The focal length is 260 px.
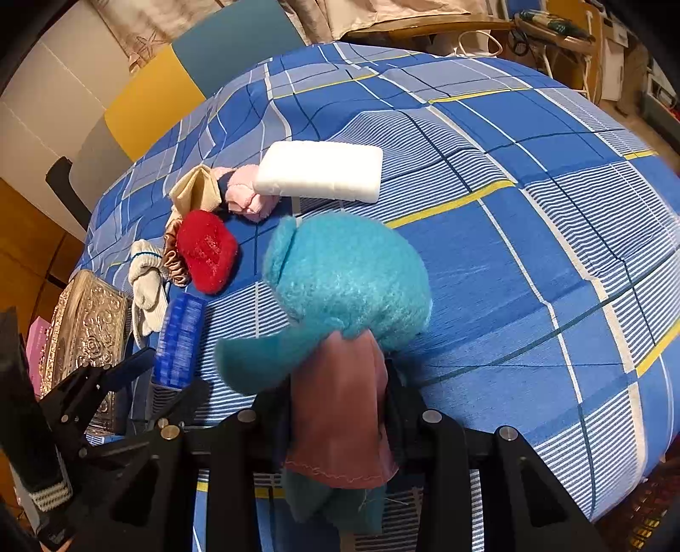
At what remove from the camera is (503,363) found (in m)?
0.108

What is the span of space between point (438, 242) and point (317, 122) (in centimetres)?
22.4

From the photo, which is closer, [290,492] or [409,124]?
[290,492]

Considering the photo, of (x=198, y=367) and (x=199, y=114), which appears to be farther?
(x=199, y=114)

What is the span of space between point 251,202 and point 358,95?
0.700 ft

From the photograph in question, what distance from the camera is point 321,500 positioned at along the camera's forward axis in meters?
0.085

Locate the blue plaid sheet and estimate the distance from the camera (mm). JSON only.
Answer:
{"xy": [510, 255], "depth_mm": 130}

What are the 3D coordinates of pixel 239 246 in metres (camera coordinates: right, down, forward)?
(-0.090, -0.046, 0.226)

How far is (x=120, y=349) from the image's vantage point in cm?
21.1

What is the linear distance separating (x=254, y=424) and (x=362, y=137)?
25.8 cm

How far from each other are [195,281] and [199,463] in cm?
17.9

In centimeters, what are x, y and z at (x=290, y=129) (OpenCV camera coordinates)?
(-6.3, -22.4, 29.4)

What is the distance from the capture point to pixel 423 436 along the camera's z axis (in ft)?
0.232

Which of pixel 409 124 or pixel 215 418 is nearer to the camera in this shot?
pixel 215 418

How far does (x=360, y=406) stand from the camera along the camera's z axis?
85 millimetres

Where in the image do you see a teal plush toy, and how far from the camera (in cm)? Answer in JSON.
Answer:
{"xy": [344, 276], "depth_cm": 9.2}

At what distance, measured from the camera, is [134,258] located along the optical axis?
8.85 inches

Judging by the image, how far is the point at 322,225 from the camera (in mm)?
102

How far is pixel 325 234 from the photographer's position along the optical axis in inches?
3.91
